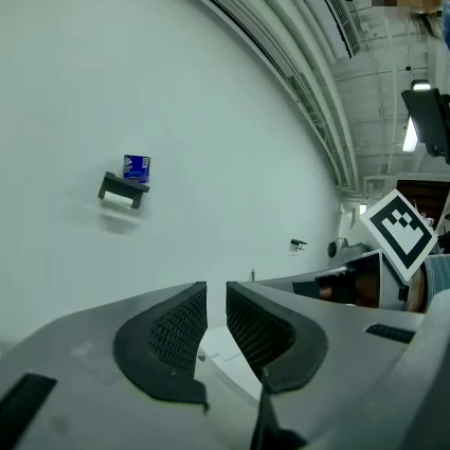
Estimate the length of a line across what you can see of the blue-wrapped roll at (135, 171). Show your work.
Actual size ≈ 9.3 cm
Endpoints: (135, 181), (137, 155)
Apparent size = √((137 − 135)² + (181 − 155)²) = 26 px
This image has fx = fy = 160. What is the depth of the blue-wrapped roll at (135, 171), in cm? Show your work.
Distance = focal length × actual size / apparent size = 160 × 9.3 / 26 = 57.2 cm
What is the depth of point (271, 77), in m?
1.292
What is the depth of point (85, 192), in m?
0.509
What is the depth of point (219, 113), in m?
0.902
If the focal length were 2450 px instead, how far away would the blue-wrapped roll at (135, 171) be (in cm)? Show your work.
Distance = focal length × actual size / apparent size = 2450 × 9.3 / 26 = 876.3 cm
